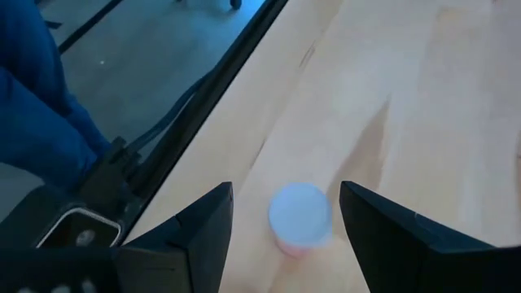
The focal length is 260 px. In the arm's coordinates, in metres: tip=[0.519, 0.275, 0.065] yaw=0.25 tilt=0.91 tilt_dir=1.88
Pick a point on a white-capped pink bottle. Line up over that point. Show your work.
White-capped pink bottle: at (299, 218)
Spot straight below the gripper: (290, 192)
Gap right in the picture ≈ 0.004 m
Gap up in the picture ≈ -0.010 m
Picture right, in the arm's axes = (cos(yaw), sin(yaw)) = (cos(0.25), sin(0.25)) = (0.969, 0.247)
Picture up, in the arm's axes = (-sin(yaw), cos(yaw)) = (-0.247, 0.969)
Move = gap right * picture right + gap up * picture up = 0.004 * (0.969, 0.247) + (-0.010) * (-0.247, 0.969) = (0.006, -0.009) m
Goal = tip + move = (0.519, 0.275) + (0.006, -0.009) = (0.525, 0.266) m
Length of the move = sqrt(0.006^2 + (-0.009)^2) = 0.011 m
Already lined up (within 0.02 m)? 0.011 < 0.02, so yes
